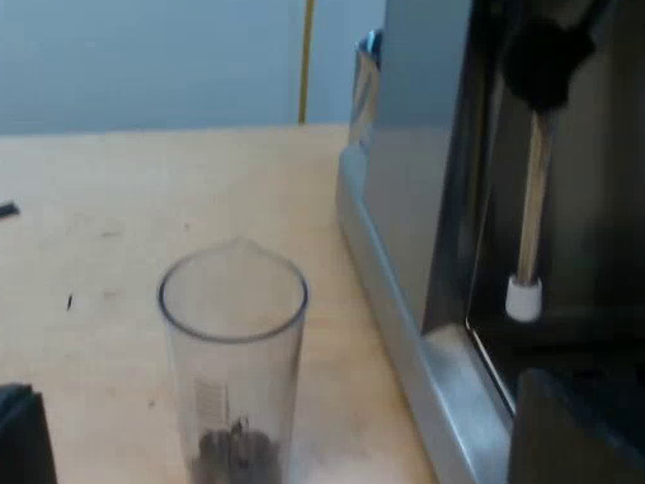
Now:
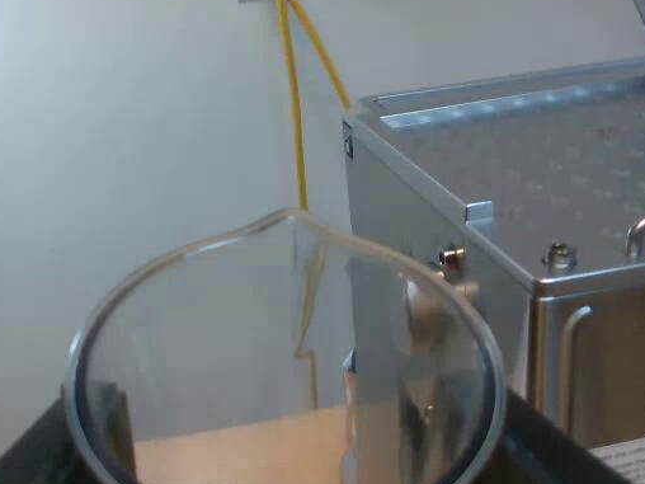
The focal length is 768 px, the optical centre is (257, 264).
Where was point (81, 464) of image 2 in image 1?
on the gripper
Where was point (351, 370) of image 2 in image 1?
moved
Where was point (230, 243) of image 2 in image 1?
moved
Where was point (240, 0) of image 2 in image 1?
out of view
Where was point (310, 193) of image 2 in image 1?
out of view
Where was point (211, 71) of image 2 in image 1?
out of view
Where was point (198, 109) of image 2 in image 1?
out of view
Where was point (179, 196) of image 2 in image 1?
out of view
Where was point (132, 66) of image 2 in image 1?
out of view
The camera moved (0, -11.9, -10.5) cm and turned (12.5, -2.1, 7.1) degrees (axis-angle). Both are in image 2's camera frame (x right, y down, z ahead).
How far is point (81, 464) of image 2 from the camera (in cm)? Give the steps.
Match in image 1: it moves with the camera, so can't triangulate
Depth ≈ 9.4 cm
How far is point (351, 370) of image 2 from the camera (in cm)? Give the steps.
Match in image 1: it moved, so can't triangulate
Depth ≈ 12.4 cm
